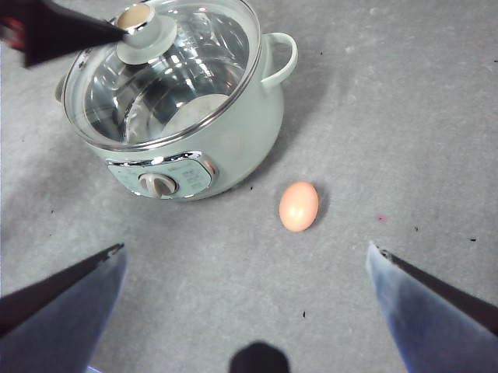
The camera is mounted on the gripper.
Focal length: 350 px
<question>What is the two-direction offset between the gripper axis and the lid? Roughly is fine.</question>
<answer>Left 152 millimetres, up 18 millimetres.</answer>
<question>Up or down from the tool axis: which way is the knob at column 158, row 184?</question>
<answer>Down.</answer>
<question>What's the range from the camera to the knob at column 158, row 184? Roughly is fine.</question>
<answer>372 millimetres.</answer>
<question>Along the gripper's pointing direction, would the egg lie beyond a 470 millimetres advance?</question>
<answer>No.</answer>
